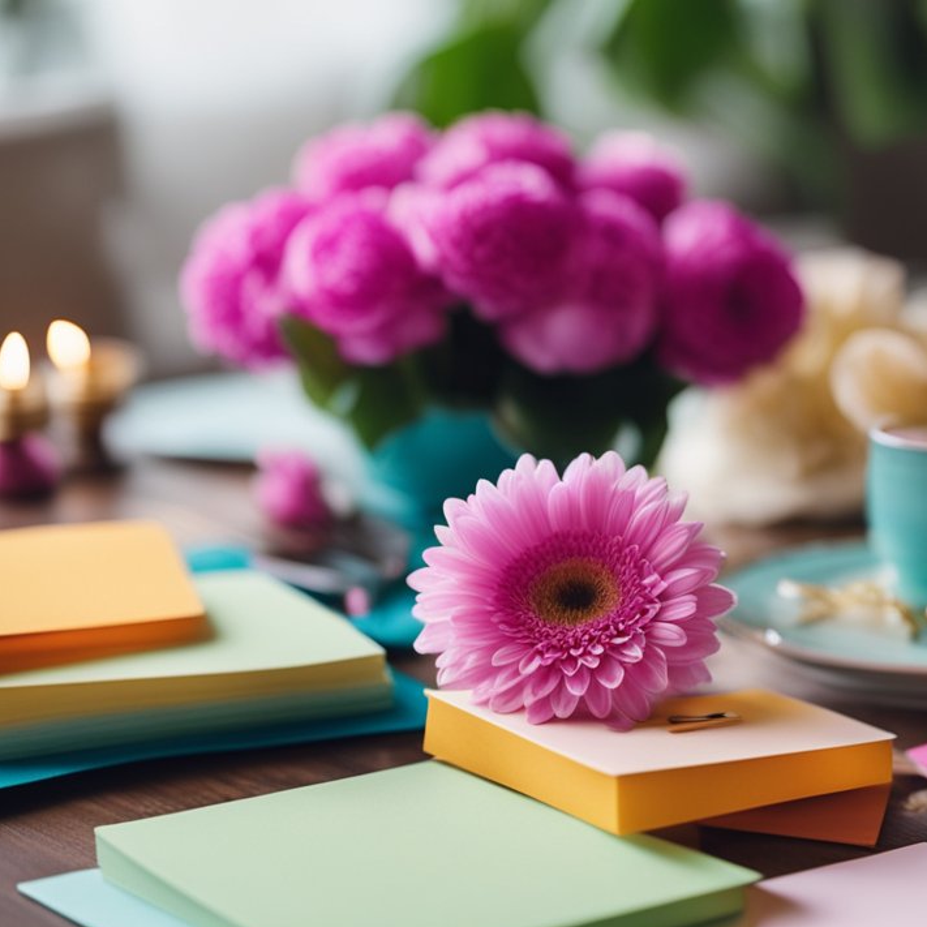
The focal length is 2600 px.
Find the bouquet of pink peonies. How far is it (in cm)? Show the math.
Position in the image: (490, 284)
Endpoints: (185, 265), (799, 303)
Span in the image = √((799 - 185)² + (303 - 265)²) = 615 px
True span ≈ 22.3 cm
Depth = focal length × true span / span in the image = 2600 × 22.3 / 615 = 94.3 cm
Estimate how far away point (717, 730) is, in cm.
72.7
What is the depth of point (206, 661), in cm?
78.5
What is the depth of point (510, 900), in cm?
66.0
